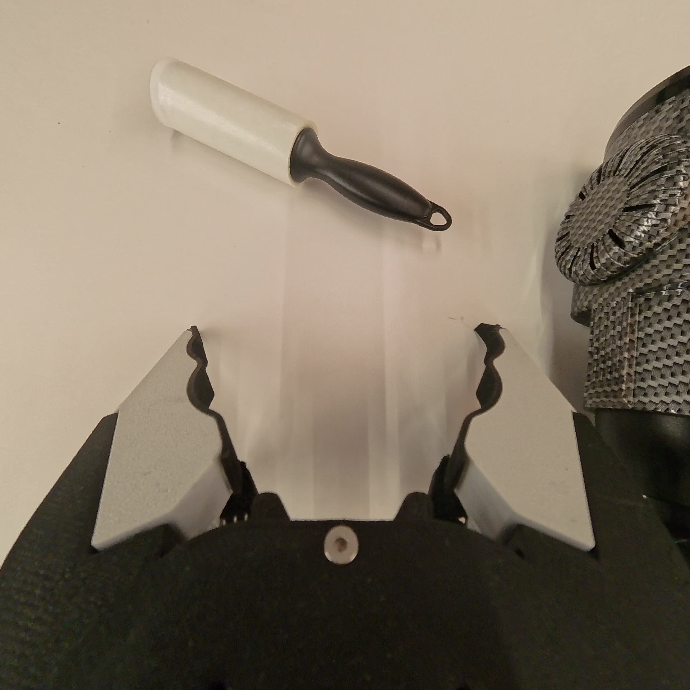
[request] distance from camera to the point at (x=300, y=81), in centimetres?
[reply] 17.0 centimetres.
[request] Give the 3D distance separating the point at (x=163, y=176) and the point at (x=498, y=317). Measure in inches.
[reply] 7.7 inches.
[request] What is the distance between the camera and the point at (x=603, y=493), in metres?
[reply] 0.061 metres.
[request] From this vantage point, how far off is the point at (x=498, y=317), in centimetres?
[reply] 14.5 centimetres.
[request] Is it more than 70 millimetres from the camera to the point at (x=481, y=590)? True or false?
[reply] False.
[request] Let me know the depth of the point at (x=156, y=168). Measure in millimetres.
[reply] 161 millimetres.
